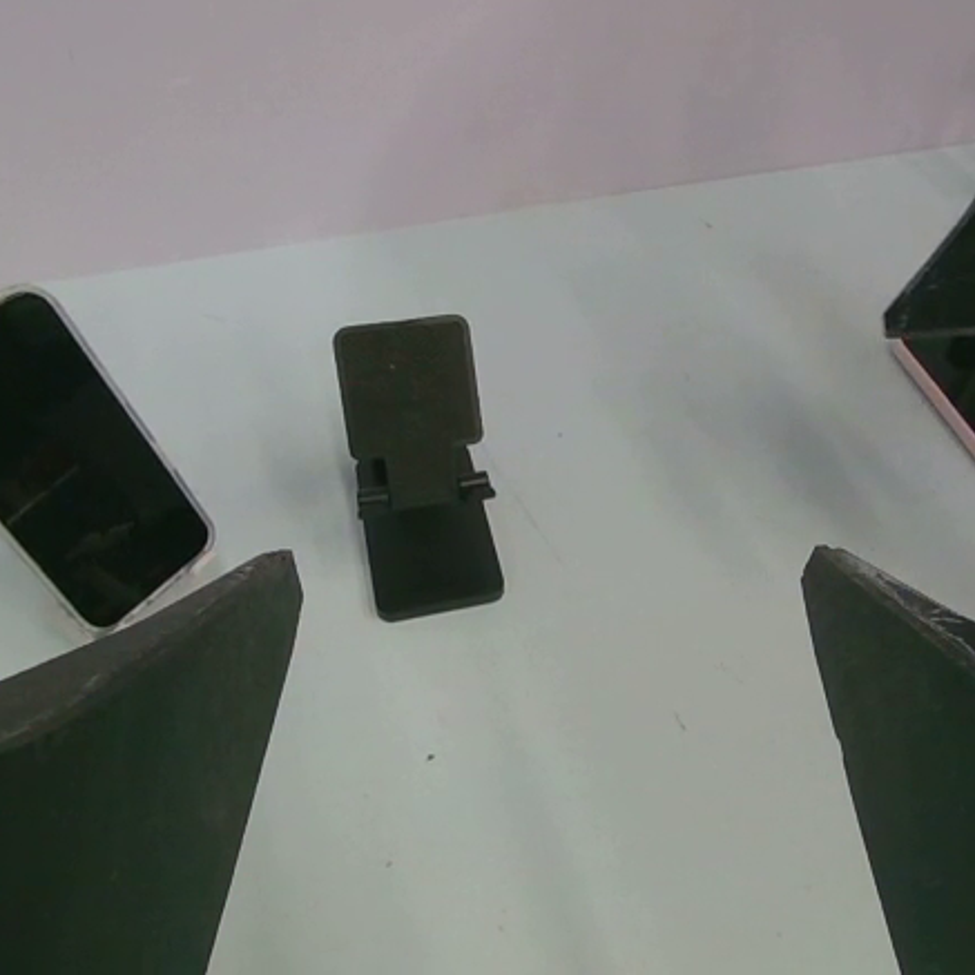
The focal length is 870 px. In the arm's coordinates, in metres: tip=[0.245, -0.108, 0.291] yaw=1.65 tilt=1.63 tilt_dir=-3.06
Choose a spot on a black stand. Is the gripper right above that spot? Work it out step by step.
Black stand: at (409, 371)
Where the gripper would land: (531, 961)
Gap right in the image ≈ -0.068 m
Gap up in the image ≈ 0.232 m
Image right, in the arm's axes = (cos(yaw), sin(yaw)) = (cos(1.65), sin(1.65)) = (-0.079, 0.997)
Image up, in the arm's axes = (-sin(yaw), cos(yaw)) = (-0.997, -0.079)
Move = gap right · image right + gap up · image up = -0.068 · (-0.079, 0.997) + 0.232 · (-0.997, -0.079) = (-0.226, -0.086) m
Target = tip + move = (0.245, -0.108) + (-0.226, -0.086) = (0.019, -0.194) m
Length of the move = √((-0.226)² + (-0.086)²) = 0.242 m
Lined up (within 0.02 m)? 0.242 ≥ 0.02, so no
